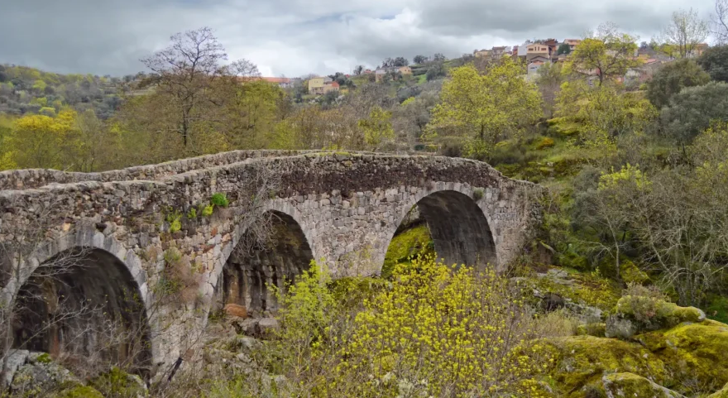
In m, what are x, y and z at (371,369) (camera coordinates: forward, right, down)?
(6.70, 0.09, 2.17)

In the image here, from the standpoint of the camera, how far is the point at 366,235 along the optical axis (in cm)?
1433

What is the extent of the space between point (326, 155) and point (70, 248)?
6.64 metres

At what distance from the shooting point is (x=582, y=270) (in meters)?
18.8

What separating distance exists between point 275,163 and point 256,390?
6.23 metres

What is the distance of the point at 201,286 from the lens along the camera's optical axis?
9.84 m

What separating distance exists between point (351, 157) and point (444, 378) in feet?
25.9

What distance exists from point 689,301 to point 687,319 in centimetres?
871

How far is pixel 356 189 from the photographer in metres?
13.9

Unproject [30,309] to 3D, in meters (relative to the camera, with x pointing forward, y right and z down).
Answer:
(9.01, -5.64, 1.87)

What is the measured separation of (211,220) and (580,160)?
2147 centimetres

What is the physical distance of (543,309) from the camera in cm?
1549

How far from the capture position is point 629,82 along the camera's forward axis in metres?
44.4

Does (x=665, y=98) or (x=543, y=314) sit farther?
(x=665, y=98)

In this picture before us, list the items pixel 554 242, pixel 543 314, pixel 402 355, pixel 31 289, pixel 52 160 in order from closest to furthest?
pixel 402 355, pixel 31 289, pixel 543 314, pixel 554 242, pixel 52 160

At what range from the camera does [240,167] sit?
35.2ft

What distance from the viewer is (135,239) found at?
27.6 ft

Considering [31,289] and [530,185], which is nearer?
[31,289]

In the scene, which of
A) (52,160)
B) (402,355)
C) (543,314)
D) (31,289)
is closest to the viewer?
(402,355)

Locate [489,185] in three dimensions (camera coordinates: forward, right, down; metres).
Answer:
(18.67, 4.49, -0.48)

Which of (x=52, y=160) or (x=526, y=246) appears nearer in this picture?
(x=526, y=246)

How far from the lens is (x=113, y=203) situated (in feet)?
26.4

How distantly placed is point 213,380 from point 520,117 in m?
27.6
